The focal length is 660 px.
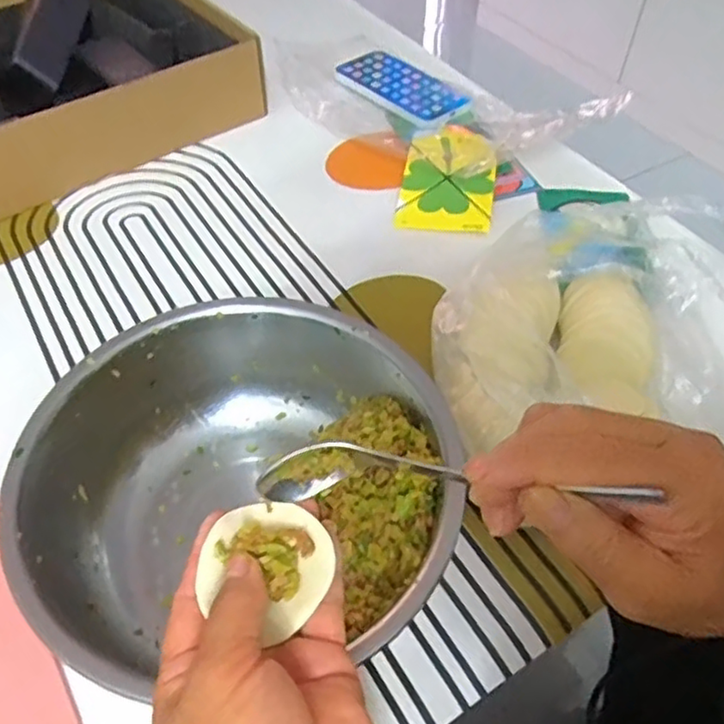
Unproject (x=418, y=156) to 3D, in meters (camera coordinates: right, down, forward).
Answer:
(0.054, -0.195, 0.632)

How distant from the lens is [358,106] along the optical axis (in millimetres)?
700

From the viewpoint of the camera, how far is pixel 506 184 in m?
0.628

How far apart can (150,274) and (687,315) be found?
416mm

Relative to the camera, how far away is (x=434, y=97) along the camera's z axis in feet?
2.300

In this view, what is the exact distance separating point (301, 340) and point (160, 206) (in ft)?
0.858

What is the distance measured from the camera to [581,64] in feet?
5.306

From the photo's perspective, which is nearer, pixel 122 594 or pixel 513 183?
pixel 122 594

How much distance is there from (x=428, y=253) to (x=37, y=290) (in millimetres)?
330

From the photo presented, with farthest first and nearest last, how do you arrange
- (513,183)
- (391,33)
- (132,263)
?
(391,33) → (513,183) → (132,263)

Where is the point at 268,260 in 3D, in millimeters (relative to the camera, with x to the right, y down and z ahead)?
(-79, -85, 561)

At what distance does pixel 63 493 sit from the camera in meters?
0.365

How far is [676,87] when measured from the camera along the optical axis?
142.7 centimetres

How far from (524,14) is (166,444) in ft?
5.446

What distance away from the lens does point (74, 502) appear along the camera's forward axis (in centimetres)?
37.5

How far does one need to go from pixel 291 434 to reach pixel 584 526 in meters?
0.261

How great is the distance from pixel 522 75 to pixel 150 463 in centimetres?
172.5

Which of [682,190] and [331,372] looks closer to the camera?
[331,372]

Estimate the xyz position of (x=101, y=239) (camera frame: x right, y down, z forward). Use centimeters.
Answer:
(-22.5, -10.6, 57.4)

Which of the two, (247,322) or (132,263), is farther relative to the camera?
(132,263)

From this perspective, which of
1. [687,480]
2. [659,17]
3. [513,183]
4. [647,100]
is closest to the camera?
[687,480]

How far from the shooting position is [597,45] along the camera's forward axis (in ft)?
5.082

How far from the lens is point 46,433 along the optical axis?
1.148ft
